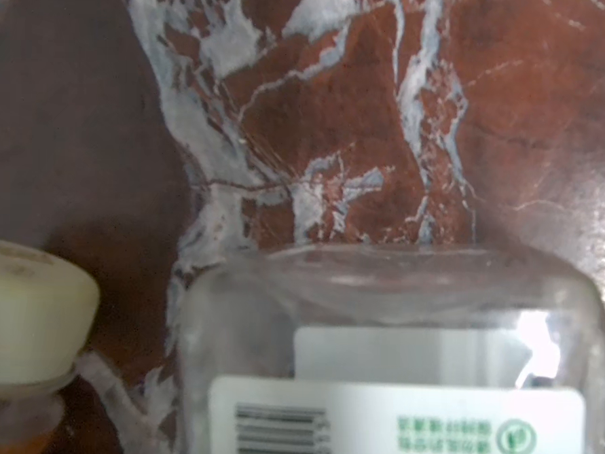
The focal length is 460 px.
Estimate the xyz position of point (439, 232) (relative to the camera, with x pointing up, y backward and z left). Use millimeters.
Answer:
(-1, -98, -31)

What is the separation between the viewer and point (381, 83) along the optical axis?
99 mm

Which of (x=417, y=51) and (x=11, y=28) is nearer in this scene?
(x=417, y=51)

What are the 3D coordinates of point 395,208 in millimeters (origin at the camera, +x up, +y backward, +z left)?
(4, -100, -21)

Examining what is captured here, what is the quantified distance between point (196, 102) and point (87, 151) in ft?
0.092

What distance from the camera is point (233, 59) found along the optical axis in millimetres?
108

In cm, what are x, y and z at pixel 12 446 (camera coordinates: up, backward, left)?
(-3.9, -9.8, 5.3)

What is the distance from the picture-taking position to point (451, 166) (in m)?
0.096

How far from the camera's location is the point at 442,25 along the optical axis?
0.311 ft

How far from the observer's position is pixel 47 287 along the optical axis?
0.100 m

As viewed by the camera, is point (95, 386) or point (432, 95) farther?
point (95, 386)

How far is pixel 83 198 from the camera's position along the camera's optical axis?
0.120 meters

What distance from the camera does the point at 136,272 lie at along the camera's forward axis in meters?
0.118

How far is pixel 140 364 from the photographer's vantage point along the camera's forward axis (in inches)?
4.70

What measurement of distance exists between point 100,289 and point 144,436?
3.5 centimetres

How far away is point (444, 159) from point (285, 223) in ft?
0.125

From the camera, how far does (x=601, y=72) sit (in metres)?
0.086

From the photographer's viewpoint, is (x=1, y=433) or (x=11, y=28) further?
(x=11, y=28)
